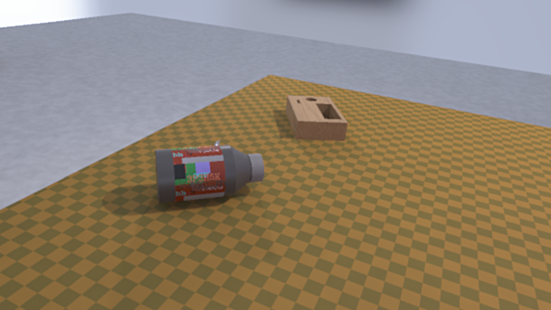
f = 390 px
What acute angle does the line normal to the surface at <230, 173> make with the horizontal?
Around 23°.

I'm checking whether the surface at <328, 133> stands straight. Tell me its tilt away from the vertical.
Around 0°.

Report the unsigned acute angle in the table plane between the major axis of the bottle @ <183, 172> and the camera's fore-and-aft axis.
Around 69°.

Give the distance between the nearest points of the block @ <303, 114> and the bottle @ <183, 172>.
Around 14 cm.

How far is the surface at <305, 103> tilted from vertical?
Around 87°.

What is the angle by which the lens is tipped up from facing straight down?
Around 64°.

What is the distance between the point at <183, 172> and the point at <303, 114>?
Around 25 cm.

